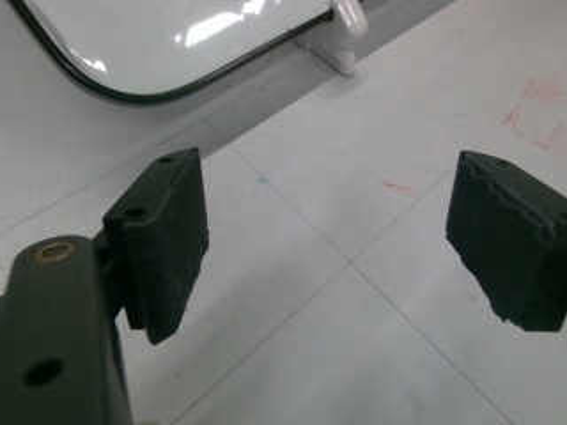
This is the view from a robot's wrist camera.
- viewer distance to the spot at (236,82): 19.2 centimeters
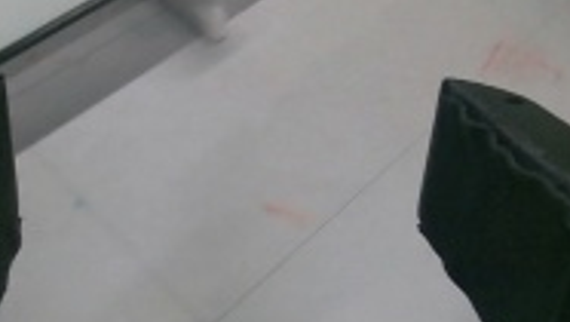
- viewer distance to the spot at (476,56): 24.6 centimeters
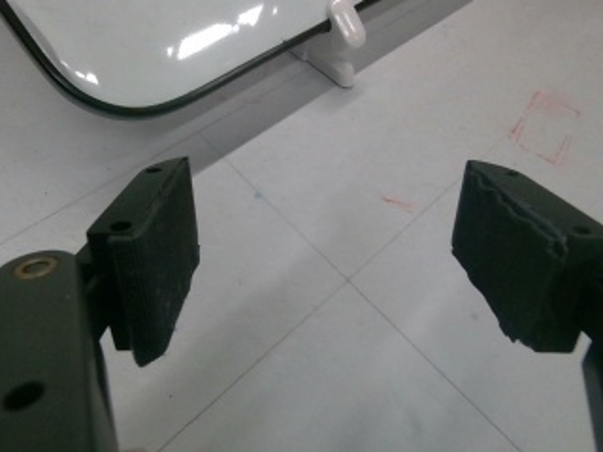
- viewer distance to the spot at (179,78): 14.6 centimeters
